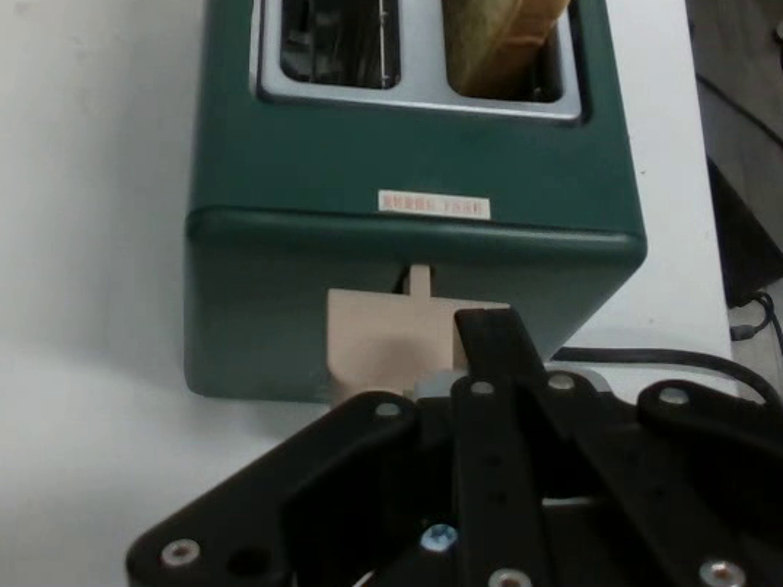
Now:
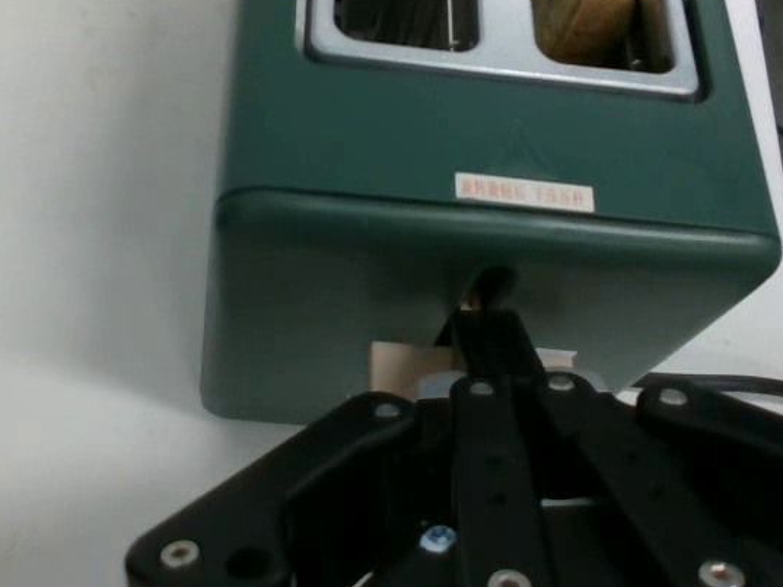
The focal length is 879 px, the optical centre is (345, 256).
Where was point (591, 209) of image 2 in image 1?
[487, 216]
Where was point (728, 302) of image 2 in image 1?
[608, 288]
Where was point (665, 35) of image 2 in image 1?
[557, 69]
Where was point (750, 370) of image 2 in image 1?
[673, 345]
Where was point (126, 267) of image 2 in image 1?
[118, 267]
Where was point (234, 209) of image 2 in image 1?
[200, 223]
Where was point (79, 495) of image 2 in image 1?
[82, 467]
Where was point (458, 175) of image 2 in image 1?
[381, 192]
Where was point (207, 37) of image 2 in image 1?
[186, 57]
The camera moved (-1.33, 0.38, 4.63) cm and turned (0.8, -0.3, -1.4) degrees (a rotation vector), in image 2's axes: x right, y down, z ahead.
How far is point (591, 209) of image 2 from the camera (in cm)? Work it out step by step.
Same point in image 1: (487, 216)
Lens distortion: small
Corrected for the turn = (487, 216) rotated by (-0.8, 0.3, 1.4) degrees = (492, 232)
Disparity in x = 492 − 591 = -99 px
Pixels from centre = 492 − 345 = 147 px
Depth = (focal length × move right − pixels from centre × move ahead) ÷ disparity = (879 × (-1.33) − 147 × 4.63) ÷ (-99) = (-1169.07 − 680.61) ÷ (-99) = -1849.68 ÷ (-99) = 18.7 cm
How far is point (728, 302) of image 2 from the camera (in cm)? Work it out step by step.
Same point in image 1: (608, 288)
Lens distortion: small
Corrected for the turn = (608, 288) rotated by (-0.8, 0.3, 1.4) degrees = (612, 307)
Disparity in x = 612 − 728 = -116 px
Pixels from centre = 612 − 345 = 267 px
Depth = (focal length × move right − pixels from centre × move ahead) ÷ disparity = (879 × (-1.33) − 267 × 4.63) ÷ (-116) = (-1169.07 − 1236.21) ÷ (-116) = -2405.28 ÷ (-116) = 20.7 cm
